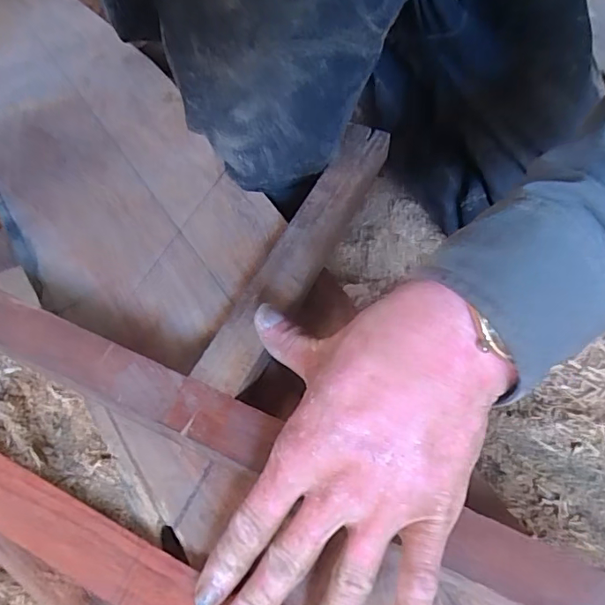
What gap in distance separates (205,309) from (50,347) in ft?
0.317

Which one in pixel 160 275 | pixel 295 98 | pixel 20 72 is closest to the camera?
pixel 295 98

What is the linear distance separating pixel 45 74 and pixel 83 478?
39.3 cm

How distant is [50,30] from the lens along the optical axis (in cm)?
53.0

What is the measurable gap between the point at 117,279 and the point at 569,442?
39.7cm

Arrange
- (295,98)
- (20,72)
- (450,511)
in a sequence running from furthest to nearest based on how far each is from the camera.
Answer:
1. (20,72)
2. (295,98)
3. (450,511)

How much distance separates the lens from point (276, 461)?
0.723 feet

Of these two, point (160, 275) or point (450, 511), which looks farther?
point (160, 275)

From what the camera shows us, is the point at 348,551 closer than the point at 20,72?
Yes

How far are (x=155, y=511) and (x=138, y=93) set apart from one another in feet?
1.246

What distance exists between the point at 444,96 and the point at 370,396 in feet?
1.275

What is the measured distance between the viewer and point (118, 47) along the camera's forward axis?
0.509 m

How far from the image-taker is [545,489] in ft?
1.324

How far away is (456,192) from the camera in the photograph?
1.737 ft

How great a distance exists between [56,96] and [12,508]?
1.247 feet

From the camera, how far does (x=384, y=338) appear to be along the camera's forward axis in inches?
7.95

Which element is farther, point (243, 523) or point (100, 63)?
point (100, 63)

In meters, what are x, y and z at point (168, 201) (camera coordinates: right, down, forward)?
(-0.106, -0.080, 0.394)

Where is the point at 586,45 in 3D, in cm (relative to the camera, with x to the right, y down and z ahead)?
(25.9, -23.5, 45.2)

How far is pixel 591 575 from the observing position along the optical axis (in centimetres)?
22.6

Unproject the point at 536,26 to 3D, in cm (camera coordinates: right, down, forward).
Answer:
(20.5, -24.2, 43.3)

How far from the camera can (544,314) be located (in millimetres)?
184

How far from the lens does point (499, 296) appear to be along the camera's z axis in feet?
0.586
